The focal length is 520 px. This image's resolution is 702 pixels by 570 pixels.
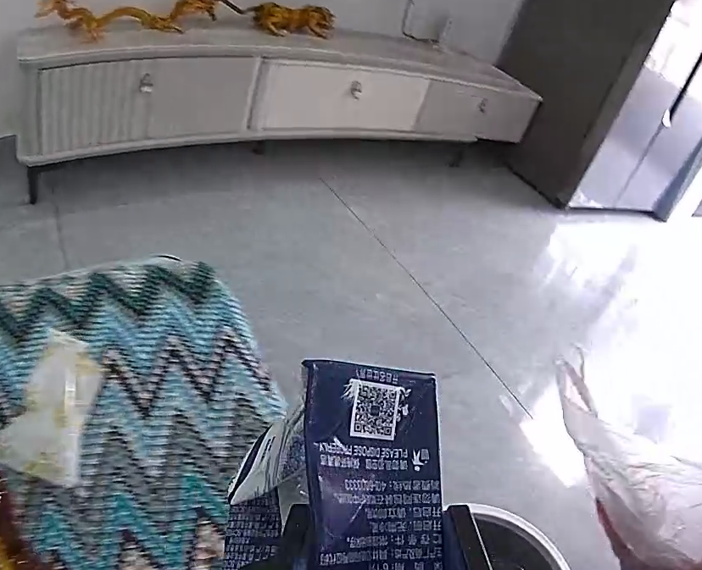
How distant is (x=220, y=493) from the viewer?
0.273 metres

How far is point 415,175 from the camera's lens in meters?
1.809

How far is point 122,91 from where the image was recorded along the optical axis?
45.18 inches

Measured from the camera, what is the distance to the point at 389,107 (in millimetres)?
1642

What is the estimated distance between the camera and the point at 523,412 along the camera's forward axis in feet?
3.471

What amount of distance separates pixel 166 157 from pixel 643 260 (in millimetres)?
1841

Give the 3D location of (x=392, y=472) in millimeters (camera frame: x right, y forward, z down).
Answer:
(9, 108, 41)

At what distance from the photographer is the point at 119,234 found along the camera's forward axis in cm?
116.8

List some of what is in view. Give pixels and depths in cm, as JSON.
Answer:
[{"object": "round bin", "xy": [537, 549], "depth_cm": 52.1}, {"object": "pale wrapper", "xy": [53, 409], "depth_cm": 25.0}, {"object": "low TV cabinet", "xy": [261, 96], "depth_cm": 138.7}, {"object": "flattened dark blue carton", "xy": [376, 519], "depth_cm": 10.1}]

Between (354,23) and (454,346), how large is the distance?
3.937 feet

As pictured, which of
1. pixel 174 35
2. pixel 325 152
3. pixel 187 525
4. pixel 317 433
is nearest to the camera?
pixel 317 433

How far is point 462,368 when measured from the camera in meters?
1.108

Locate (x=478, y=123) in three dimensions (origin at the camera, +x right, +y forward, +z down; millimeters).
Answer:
(467, 1878, -628)

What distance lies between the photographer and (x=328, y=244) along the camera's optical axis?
4.385ft

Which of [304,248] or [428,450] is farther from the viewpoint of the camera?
[304,248]

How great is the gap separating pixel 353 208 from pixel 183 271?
1139 mm

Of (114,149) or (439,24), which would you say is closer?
(114,149)

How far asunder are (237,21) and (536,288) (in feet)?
3.931
